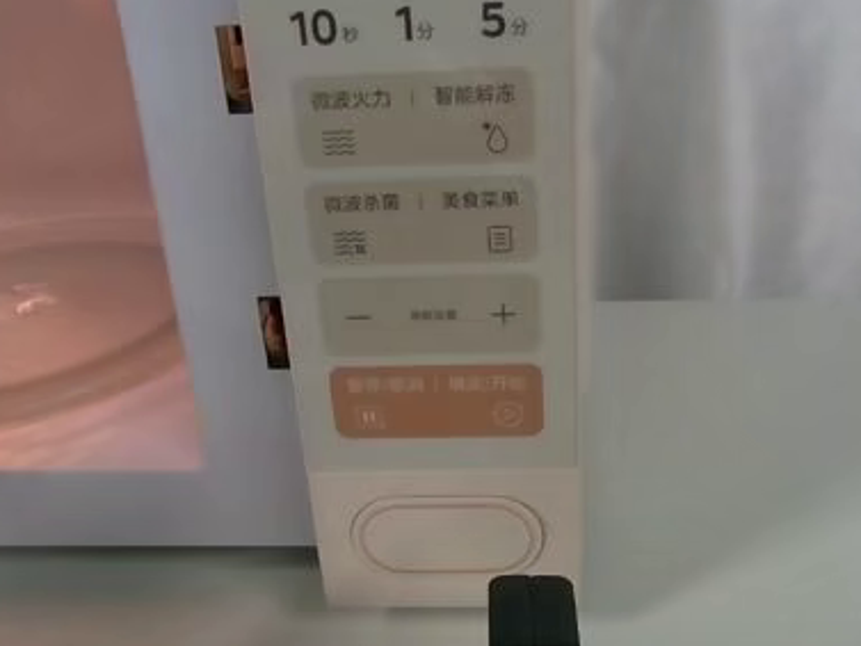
Next: overall length of the oval button near column 446, row 537. I need it in cm.
5.7

Quick check: how far is the oval button near column 446, row 537 from the orange key near column 439, row 398, in cm?
4.9

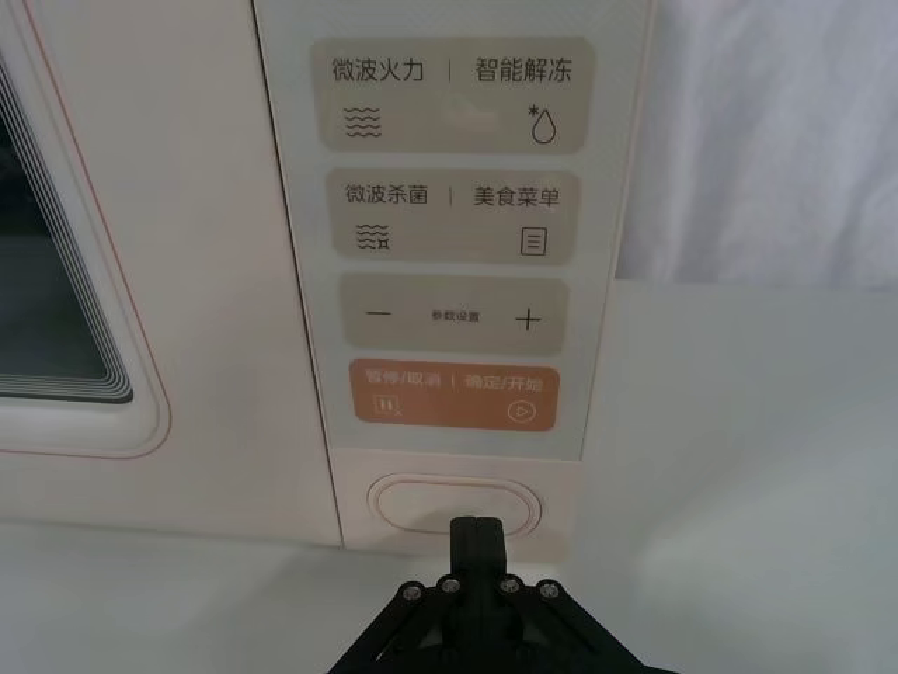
Next: overall length of the orange button near column 452, row 395. I need it in cm.
5.9

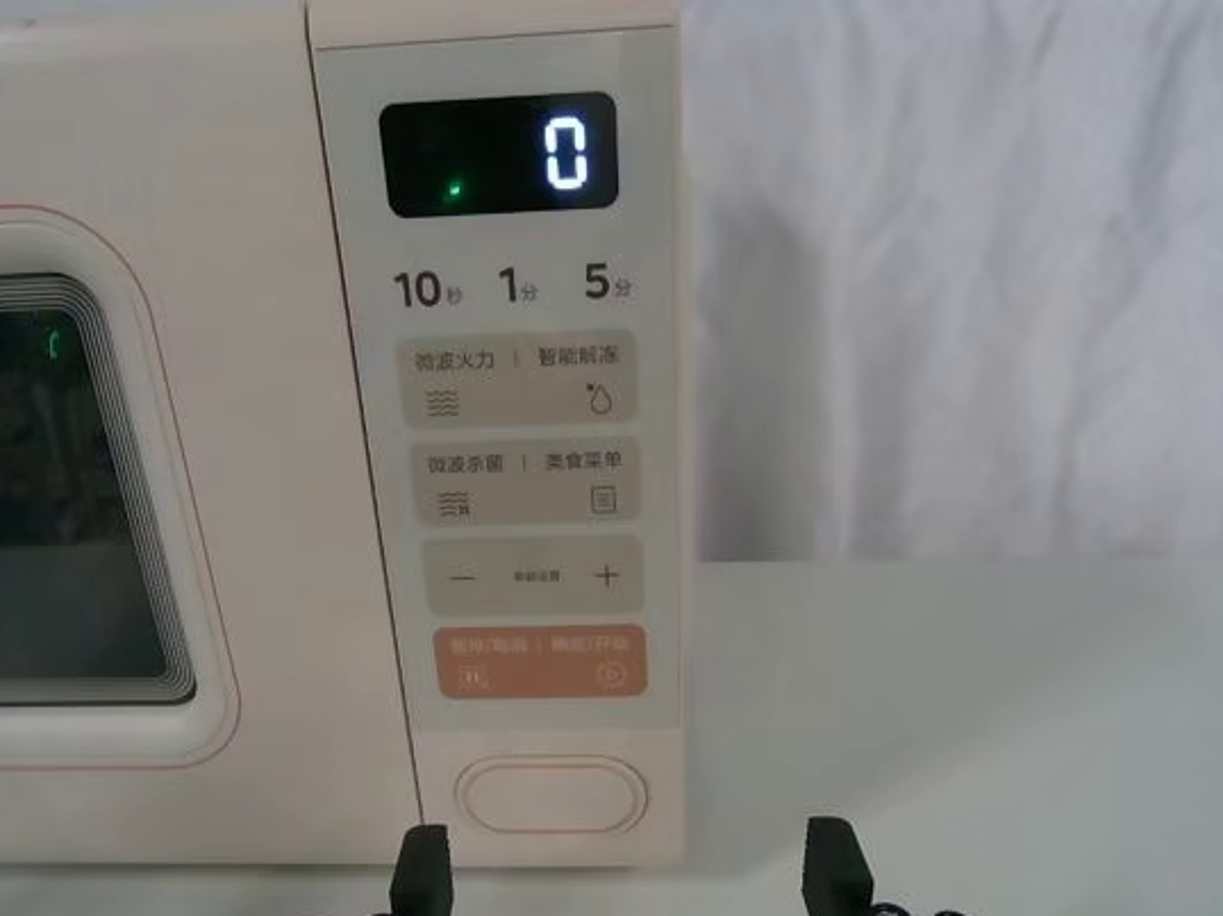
Next: overall length of the display near column 501, row 160. I need it in cm.
5.2

